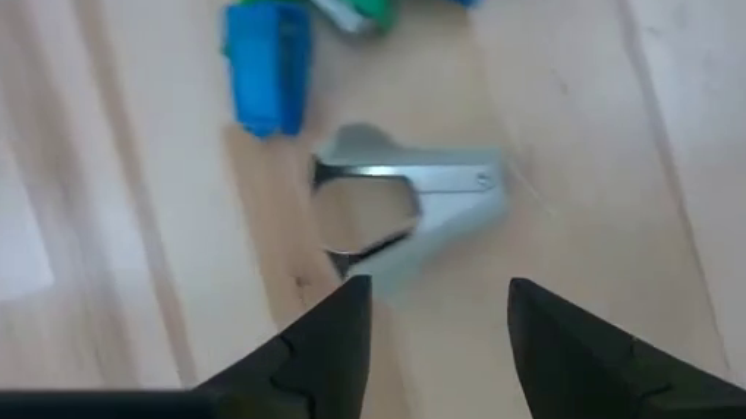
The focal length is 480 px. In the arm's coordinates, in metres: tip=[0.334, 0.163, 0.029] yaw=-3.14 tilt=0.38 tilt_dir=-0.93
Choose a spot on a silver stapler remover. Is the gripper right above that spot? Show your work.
Silver stapler remover: at (452, 178)
Where the gripper would land: (461, 267)
Gap right in the picture ≈ -0.001 m
Gap up in the picture ≈ 0.028 m
Picture right, in the arm's axes = (cos(yaw), sin(yaw)) = (cos(-3.14), sin(-3.14)) = (-1.000, -0.002)
Picture up, in the arm's axes = (-sin(yaw), cos(yaw)) = (0.002, -1.000)
Move = gap right · picture right + gap up · picture up = -0.001 · (-1.000, -0.002) + 0.028 · (0.002, -1.000) = (0.001, -0.028) m
Goal = tip + move = (0.334, 0.163) + (0.001, -0.028) = (0.335, 0.135) m
Length of the move = √(0.001² + (-0.028)²) = 0.028 m
Lined up (within 0.02 m)? 0.028 ≥ 0.02, so no
